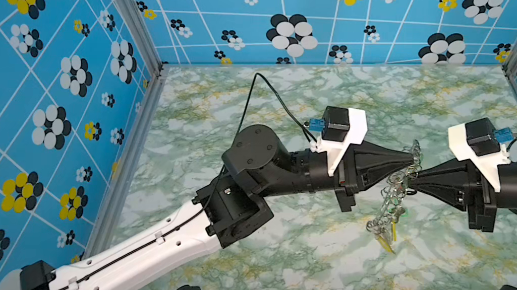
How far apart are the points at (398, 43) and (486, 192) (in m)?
0.814
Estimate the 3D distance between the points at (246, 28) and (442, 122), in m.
0.654
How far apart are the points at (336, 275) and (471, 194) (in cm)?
47.6
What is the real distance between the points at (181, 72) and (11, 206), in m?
0.613
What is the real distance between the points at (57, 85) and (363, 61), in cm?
86.6
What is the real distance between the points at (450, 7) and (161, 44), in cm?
90.3
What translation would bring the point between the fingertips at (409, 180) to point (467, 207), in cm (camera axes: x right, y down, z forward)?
7.1, 3.1, -1.8
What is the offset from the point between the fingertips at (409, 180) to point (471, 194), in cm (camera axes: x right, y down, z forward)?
6.3, 0.5, -4.9
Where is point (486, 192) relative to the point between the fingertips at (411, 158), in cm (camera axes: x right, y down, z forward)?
7.8, 3.4, -4.1
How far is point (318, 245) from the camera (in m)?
0.864
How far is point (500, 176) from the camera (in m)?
0.442
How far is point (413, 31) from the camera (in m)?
1.158
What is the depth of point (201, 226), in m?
0.455
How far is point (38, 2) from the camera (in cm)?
73.7
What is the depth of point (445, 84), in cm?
117.6
